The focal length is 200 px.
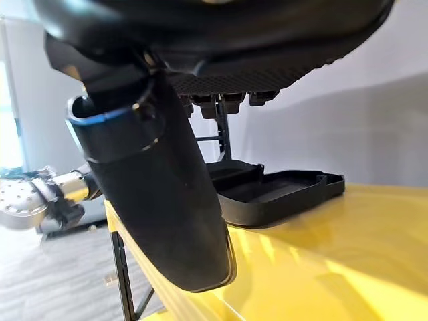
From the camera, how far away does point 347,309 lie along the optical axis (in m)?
0.105

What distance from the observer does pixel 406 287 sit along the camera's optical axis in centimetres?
11.2

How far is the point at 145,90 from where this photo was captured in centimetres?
5.2

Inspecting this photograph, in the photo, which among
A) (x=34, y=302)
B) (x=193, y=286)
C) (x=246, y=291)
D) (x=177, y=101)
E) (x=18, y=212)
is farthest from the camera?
(x=34, y=302)

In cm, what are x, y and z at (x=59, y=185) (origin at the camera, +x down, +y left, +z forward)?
(3.1, 24.6, 32.3)

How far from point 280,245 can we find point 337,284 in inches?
2.01

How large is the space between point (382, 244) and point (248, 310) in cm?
12.3

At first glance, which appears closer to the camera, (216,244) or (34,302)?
(216,244)

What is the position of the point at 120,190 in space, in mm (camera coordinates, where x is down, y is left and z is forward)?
(7, 28, 60)

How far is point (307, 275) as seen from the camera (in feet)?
0.433

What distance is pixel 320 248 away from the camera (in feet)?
0.521

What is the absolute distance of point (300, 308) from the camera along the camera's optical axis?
0.110 meters

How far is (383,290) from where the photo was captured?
0.112 m

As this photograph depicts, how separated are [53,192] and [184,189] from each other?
0.350m

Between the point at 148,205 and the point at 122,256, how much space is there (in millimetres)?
601

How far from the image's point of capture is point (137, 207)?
0.206ft

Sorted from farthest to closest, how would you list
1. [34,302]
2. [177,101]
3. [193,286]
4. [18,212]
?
[34,302] > [18,212] > [193,286] > [177,101]

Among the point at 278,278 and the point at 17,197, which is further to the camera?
the point at 17,197

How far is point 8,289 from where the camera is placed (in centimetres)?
115.4

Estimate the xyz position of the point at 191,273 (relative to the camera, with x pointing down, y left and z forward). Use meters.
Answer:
(0.044, 0.009, 0.083)

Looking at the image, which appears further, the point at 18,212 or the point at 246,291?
the point at 18,212

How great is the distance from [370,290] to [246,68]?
0.139 m

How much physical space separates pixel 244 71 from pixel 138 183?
0.157 ft
